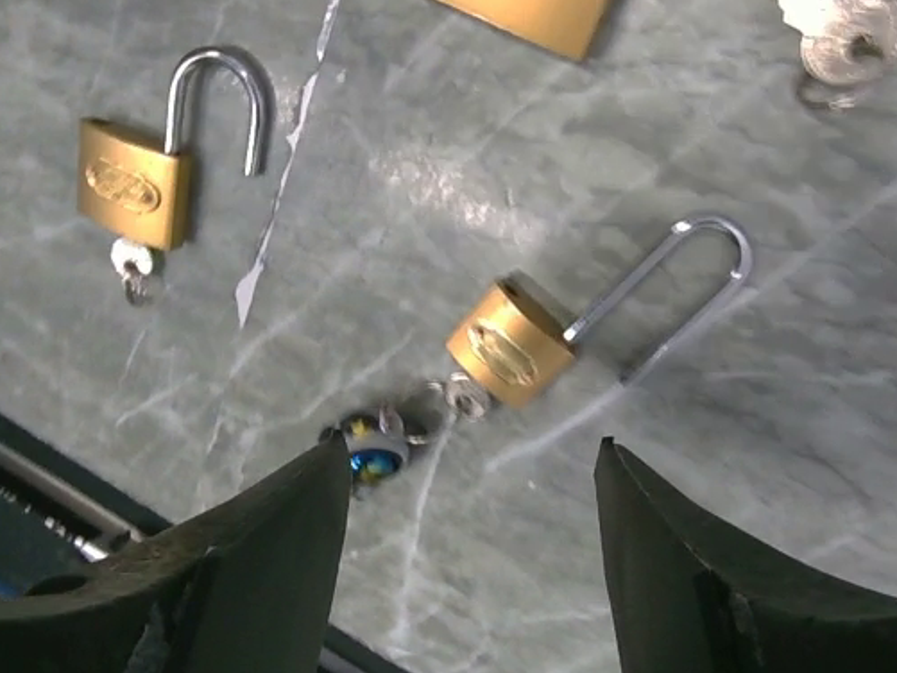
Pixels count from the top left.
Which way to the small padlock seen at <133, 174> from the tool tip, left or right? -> Left, no doubt.
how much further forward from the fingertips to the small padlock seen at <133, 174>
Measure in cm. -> 10.2cm or so.
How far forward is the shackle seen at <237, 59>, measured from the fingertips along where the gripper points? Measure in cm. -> The shackle seen at <237, 59> is 11.6cm ahead.
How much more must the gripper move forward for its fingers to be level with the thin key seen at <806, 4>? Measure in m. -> Still 0.082m.
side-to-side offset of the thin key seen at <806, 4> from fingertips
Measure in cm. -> Something like 7.5cm right.
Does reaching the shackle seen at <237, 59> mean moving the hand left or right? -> My answer: left.
